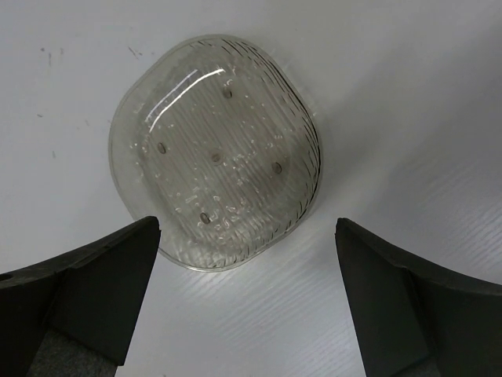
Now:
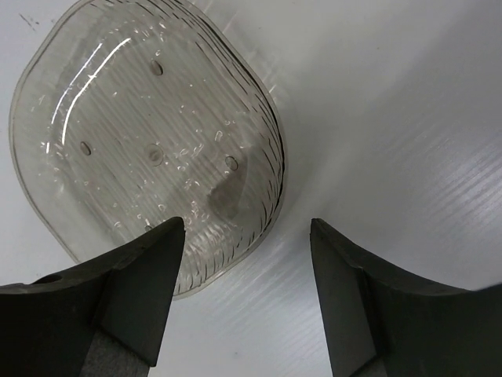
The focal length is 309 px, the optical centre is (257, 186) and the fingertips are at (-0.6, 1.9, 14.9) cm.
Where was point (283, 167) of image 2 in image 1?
[319, 171]
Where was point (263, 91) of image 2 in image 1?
[309, 114]
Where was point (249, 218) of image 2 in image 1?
[287, 211]
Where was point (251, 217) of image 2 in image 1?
[288, 210]
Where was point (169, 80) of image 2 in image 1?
[236, 102]
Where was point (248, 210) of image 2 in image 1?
[286, 205]
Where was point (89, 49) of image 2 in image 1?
[178, 75]
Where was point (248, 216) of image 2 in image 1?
[286, 209]
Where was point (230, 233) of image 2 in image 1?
[270, 222]
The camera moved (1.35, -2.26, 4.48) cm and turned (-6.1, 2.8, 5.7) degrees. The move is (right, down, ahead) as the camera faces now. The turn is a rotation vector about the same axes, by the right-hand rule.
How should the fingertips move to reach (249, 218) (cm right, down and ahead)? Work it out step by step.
In image 1: (287, 211)
Lens distortion: small
Corrected for the turn = (287, 211) rotated by (6.1, -2.8, -5.7) degrees = (272, 176)
Disparity in y = 176 - 218 = -42 px
Pixels from centre = 176 - 186 = -10 px
Depth = (focal length · move down - pixels from centre · move ahead) / disparity = (309 · (-2.26) - (-10) · 4.48) / (-42) = (-698.34 - (-44.8)) / (-42) = -653.54 / (-42) = 15.6 cm
Right of the camera = (x - centre x) · depth / focal length = (249 - 257) · 15.6 / 309 = -0.4 cm
Down from the camera = (y - centre y) · depth / focal length = (218 - 186) · 15.6 / 309 = 1.6 cm
Offset = (right, down, depth) - fingertips = (-0.4, 1.6, 15.6) - (-0.6, 1.9, 14.9) = (0.2, -0.3, 0.7) cm
Between the fingers? maybe
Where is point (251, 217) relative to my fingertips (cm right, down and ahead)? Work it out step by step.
In image 1: (288, 210)
Lens distortion: small
Corrected for the turn = (288, 210) rotated by (6.1, -2.8, -5.7) degrees = (273, 175)
Disparity in y = 175 - 217 = -42 px
Pixels from centre = 175 - 186 = -11 px
Depth = (focal length · move down - pixels from centre · move ahead) / disparity = (309 · (-2.26) - (-11) · 4.48) / (-42) = (-698.34 - (-49.28)) / (-42) = -649.06 / (-42) = 15.5 cm
Right of the camera = (x - centre x) · depth / focal length = (251 - 257) · 15.5 / 309 = -0.3 cm
Down from the camera = (y - centre y) · depth / focal length = (217 - 186) · 15.5 / 309 = 1.6 cm
Offset = (right, down, depth) - fingertips = (-0.3, 1.6, 15.5) - (-0.6, 1.9, 14.9) = (0.3, -0.3, 0.6) cm
Between the fingers? maybe
